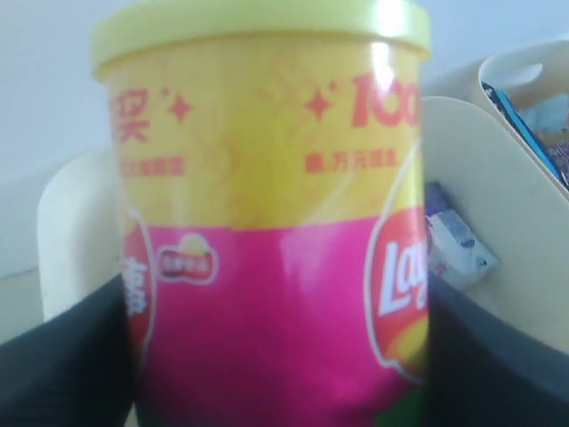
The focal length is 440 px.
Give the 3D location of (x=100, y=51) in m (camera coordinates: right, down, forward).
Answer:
(-0.032, -0.025, 0.078)

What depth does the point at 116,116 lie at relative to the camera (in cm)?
8.1

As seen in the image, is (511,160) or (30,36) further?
(511,160)

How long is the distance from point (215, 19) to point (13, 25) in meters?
0.23

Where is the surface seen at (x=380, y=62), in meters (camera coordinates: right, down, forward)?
(0.017, -0.022, 0.075)

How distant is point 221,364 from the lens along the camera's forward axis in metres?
0.07

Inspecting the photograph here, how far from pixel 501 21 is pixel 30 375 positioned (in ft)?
1.38

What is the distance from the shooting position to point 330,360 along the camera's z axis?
66 mm

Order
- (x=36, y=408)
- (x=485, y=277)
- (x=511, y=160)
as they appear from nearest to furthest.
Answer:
(x=36, y=408) < (x=511, y=160) < (x=485, y=277)

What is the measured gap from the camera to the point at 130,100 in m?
0.08

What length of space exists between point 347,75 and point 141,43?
34 mm

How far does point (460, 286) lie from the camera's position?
41.5cm

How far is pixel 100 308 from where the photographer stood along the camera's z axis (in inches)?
3.46

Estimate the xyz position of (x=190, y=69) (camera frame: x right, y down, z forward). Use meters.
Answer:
(-0.015, -0.020, 0.069)

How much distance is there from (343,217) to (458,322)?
0.03 meters

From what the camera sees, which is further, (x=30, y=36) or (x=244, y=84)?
(x=30, y=36)

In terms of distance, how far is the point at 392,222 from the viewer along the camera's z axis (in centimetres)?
8.0

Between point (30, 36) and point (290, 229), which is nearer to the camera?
point (290, 229)

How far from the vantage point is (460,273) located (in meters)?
0.40

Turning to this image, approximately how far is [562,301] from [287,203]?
37.6cm

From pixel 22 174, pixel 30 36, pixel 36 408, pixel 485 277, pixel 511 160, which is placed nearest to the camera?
pixel 36 408

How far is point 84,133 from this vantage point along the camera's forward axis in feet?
1.04

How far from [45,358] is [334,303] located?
4.8 cm
